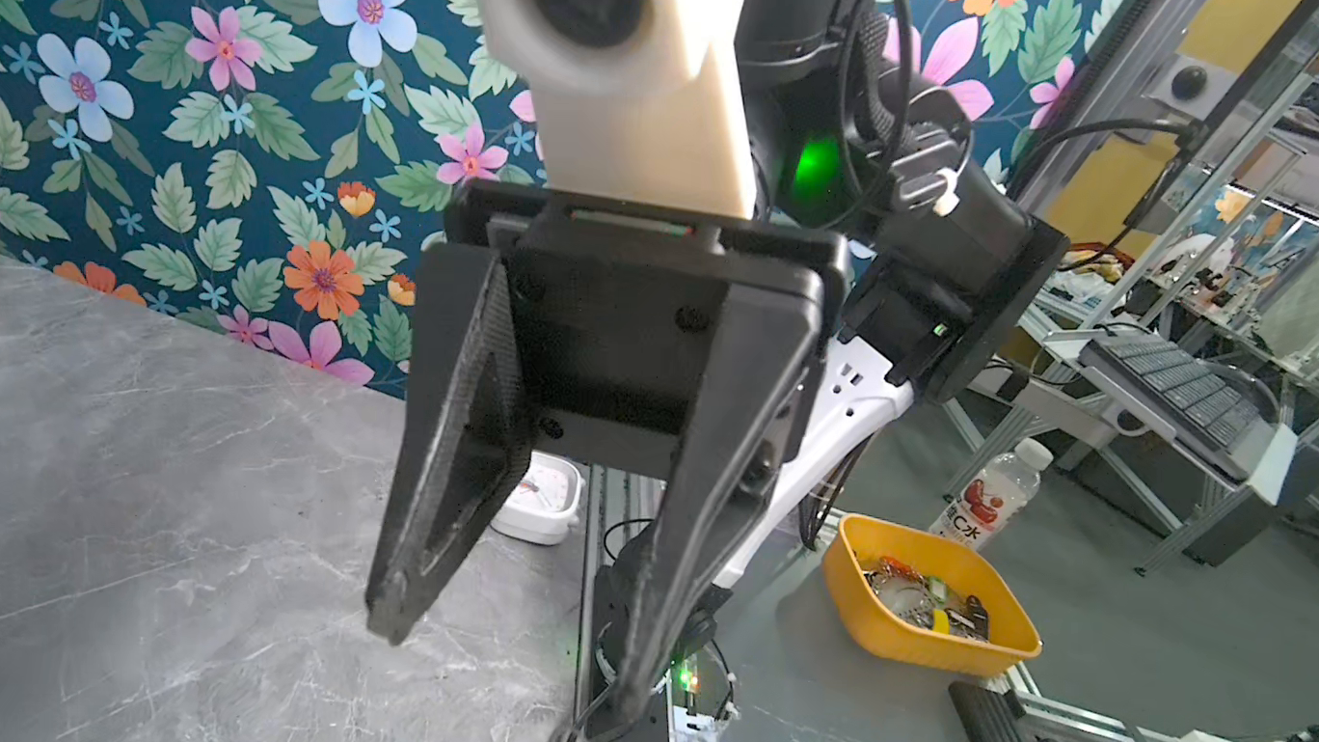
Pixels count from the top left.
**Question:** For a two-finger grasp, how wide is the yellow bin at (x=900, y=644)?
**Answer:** 26.2 cm

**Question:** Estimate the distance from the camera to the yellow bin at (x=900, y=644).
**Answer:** 69.5 cm

